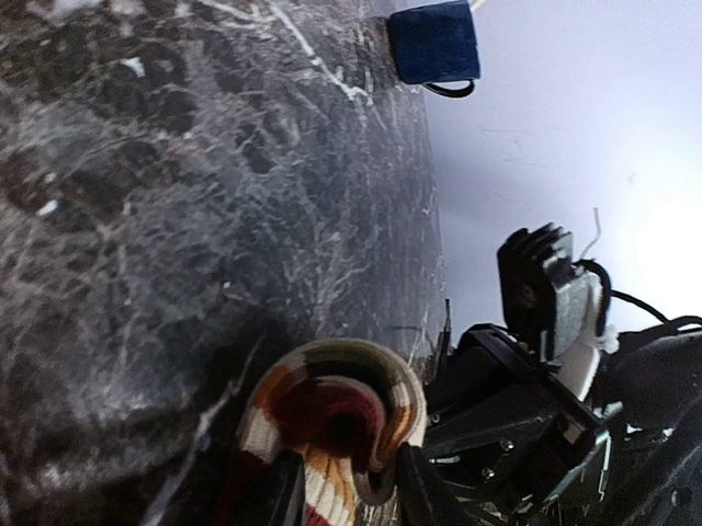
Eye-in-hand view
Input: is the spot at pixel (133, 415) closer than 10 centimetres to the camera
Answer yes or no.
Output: Yes.
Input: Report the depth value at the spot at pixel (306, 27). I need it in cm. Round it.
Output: It's about 14 centimetres away.
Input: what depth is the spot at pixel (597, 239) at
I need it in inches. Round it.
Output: Looks like 25 inches.
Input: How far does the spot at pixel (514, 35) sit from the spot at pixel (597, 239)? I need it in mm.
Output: The distance is about 423 millimetres.
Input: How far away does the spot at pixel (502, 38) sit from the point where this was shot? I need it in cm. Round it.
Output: 57 centimetres, roughly.
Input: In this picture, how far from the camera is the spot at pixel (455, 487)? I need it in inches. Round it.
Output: Roughly 6 inches from the viewpoint.
